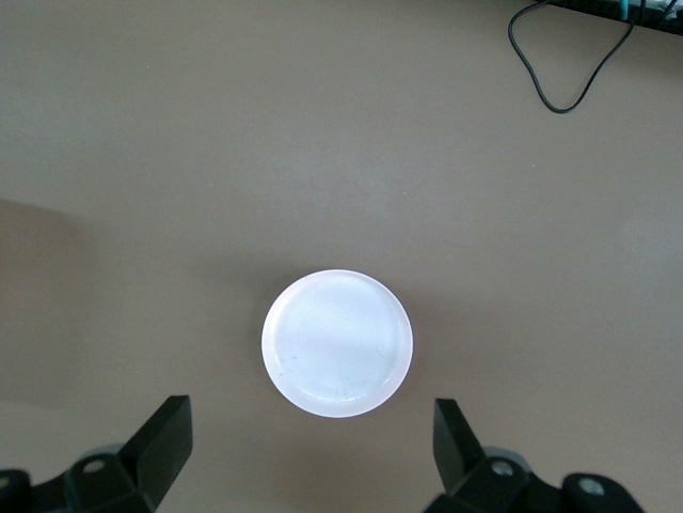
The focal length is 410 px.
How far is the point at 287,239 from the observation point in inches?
20.27

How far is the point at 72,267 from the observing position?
52.4cm

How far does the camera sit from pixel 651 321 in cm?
51.2

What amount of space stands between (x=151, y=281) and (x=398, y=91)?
1.274ft

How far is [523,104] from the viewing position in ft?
1.62

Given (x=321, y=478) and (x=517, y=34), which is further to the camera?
(x=321, y=478)

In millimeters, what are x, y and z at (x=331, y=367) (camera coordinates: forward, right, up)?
(524, -16, -138)

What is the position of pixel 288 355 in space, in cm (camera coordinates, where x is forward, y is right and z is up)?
(52.3, -7.0, -12.3)

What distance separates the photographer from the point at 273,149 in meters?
0.51

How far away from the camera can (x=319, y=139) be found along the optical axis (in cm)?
50.3

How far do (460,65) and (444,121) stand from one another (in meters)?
0.07

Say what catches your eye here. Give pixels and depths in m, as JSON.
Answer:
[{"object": "pink plate", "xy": [338, 342], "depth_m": 0.520}]

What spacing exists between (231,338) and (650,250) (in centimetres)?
53.5

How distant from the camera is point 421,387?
526 millimetres

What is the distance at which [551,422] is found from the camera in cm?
52.6

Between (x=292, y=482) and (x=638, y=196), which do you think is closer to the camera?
(x=638, y=196)

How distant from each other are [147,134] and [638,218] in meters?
0.61
